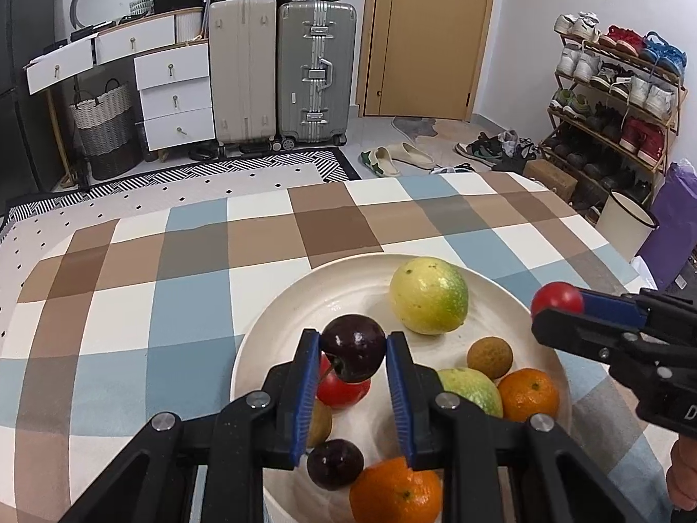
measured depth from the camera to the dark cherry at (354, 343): 11.6 cm
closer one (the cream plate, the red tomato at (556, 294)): the red tomato
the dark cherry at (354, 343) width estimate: 2.4 cm
